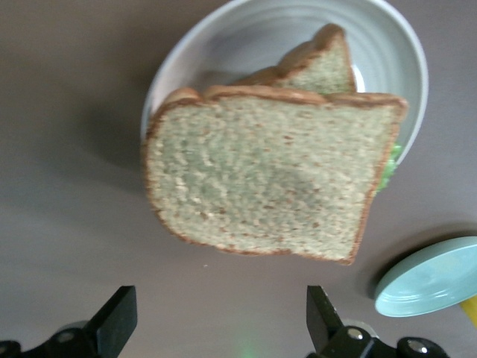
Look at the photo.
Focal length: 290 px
### How far back from the lens is the top slice?
a. 0.07 meters b. 0.33 meters c. 0.72 meters d. 0.15 meters
d

### is the top slice thinner than 0.066 meters across
a. Yes b. No
b

